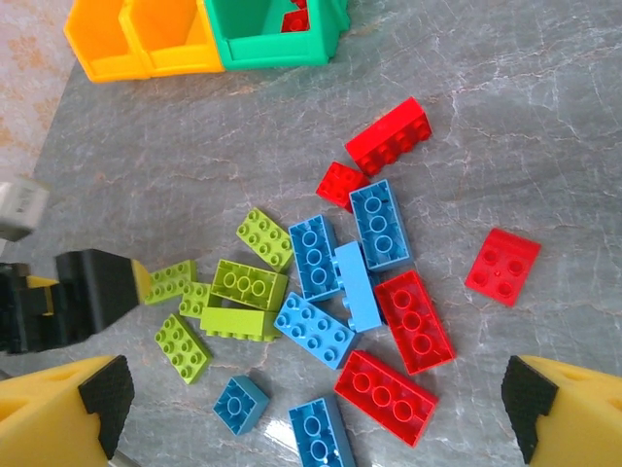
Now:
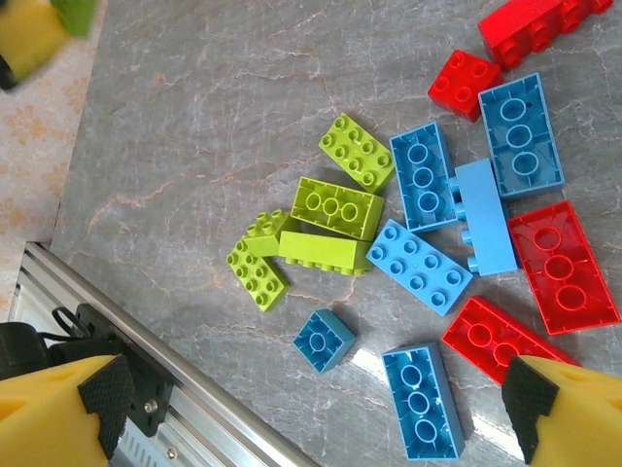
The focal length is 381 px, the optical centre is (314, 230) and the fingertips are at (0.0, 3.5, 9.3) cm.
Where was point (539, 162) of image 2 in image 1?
[393, 243]
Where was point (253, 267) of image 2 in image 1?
[179, 342]
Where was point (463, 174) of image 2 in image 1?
[340, 254]
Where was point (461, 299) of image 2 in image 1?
[347, 353]
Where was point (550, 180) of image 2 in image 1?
[400, 255]
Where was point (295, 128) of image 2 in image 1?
[218, 220]
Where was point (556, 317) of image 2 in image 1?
[412, 360]
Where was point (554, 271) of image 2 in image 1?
[409, 325]
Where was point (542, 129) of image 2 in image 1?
[393, 219]
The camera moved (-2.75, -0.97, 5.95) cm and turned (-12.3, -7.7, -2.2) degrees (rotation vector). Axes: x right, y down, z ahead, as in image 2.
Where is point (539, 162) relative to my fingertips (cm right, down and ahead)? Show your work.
Match in image 1: (393, 243)
Lens distortion: small
With the camera's turn undone = (393, 243) rotated by (12.3, 7.7, 2.2) degrees = (451, 163)
Disparity in x = 451 - 539 = -88 px
Pixels from centre = 451 - 314 = 137 px
Depth = (focal length * move right - pixels from centre * move ahead) / disparity = (381 * (-2.75) - 137 * 5.95) / (-88) = (-1047.75 - 815.15) / (-88) = -1862.9 / (-88) = 21.2 cm
Right of the camera = (x - centre x) * depth / focal length = (539 - 314) * 21.2 / 381 = 12.5 cm
Down from the camera = (y - centre y) * depth / focal length = (162 - 230) * 21.2 / 381 = -3.8 cm
Offset = (right, down, depth) - fingertips = (12.5, -3.8, 21.2) - (0.0, 3.5, 9.3) = (12.5, -7.3, 11.9) cm
If I closed now, would that point be between the fingertips? no
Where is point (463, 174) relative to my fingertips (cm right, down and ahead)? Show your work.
Match in image 1: (340, 254)
Lens distortion: small
With the camera's turn undone = (340, 254) rotated by (12.3, 7.7, 2.2) degrees = (394, 173)
Disparity in x = 394 - 463 = -69 px
Pixels from centre = 394 - 314 = 80 px
Depth = (focal length * move right - pixels from centre * move ahead) / disparity = (381 * (-2.75) - 80 * 5.95) / (-69) = (-1047.75 - 476) / (-69) = -1523.75 / (-69) = 22.1 cm
Right of the camera = (x - centre x) * depth / focal length = (463 - 314) * 22.1 / 381 = 8.6 cm
Down from the camera = (y - centre y) * depth / focal length = (174 - 230) * 22.1 / 381 = -3.2 cm
Offset = (right, down, depth) - fingertips = (8.6, -3.2, 22.1) - (0.0, 3.5, 9.3) = (8.6, -6.7, 12.8) cm
If I closed now, would that point be between the fingertips? no
